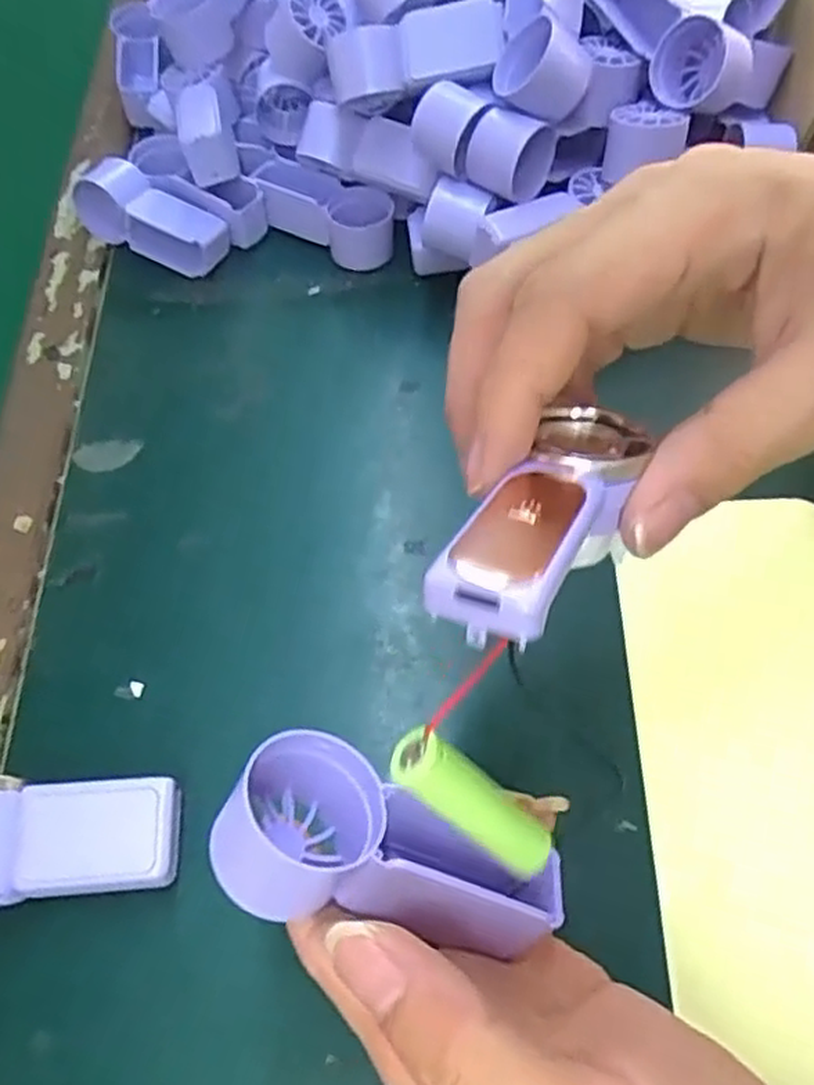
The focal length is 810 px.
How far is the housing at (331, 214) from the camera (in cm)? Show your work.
Opposite edges: (250, 177), (394, 224)
Actual size ≈ 9.1 cm
Size in the image = √((394 - 250)² + (224 - 177)²) = 151 px
Depth = focal length × actual size / size in the image = 810 × 9.1 / 151 = 48.8 cm
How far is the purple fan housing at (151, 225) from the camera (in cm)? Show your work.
Opposite edges: (79, 179), (218, 264)
Actual size ≈ 9.8 cm
Size in the image = √((218 - 79)² + (264 - 179)²) = 163 px
Depth = focal length × actual size / size in the image = 810 × 9.8 / 163 = 48.7 cm
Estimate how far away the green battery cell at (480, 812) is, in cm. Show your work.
Opposite edges: (396, 744), (548, 861)
Actual size ≈ 4.6 cm
Size in the image = √((548 - 396)² + (861 - 744)²) = 192 px
Depth = focal length × actual size / size in the image = 810 × 4.6 / 192 = 19.4 cm
